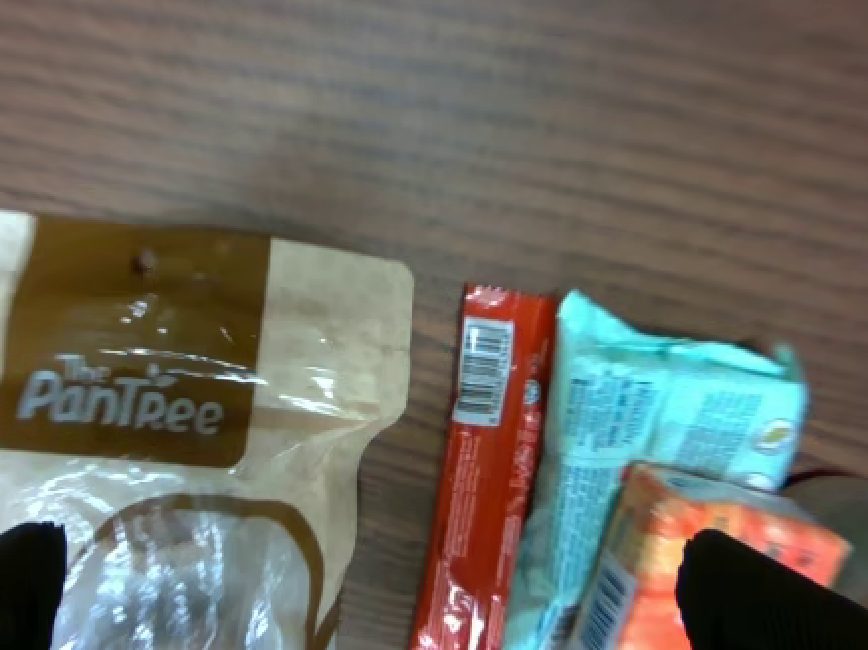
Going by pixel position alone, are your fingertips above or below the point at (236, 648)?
above
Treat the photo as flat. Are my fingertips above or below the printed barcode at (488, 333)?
below
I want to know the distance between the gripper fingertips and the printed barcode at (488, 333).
11.1 centimeters
